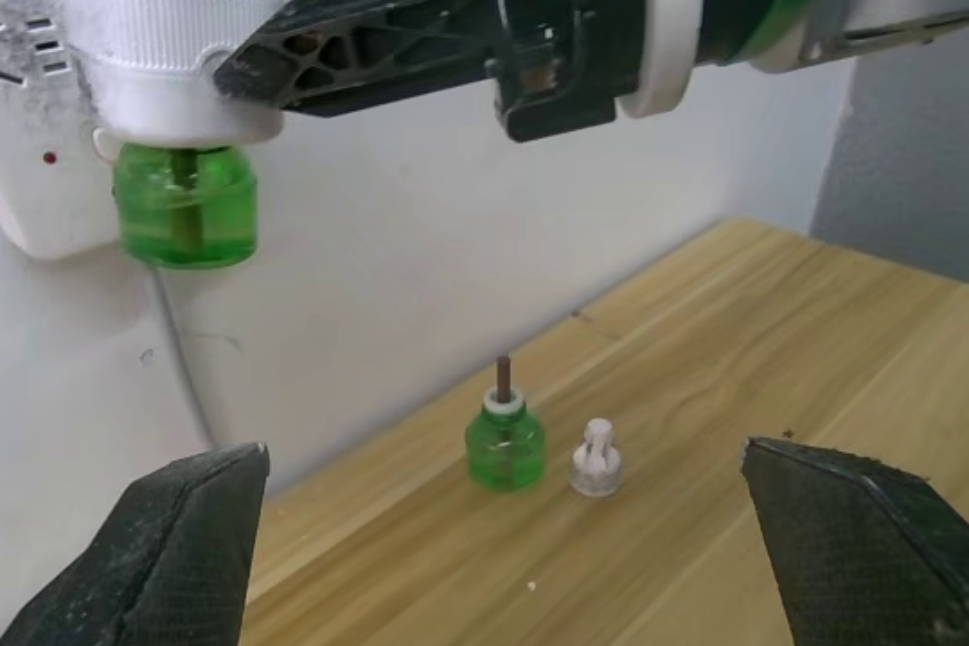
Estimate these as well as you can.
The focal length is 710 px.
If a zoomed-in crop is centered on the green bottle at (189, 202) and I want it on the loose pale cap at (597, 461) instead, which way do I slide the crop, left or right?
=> Right
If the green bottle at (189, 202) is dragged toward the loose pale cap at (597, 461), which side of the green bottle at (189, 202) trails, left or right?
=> Left
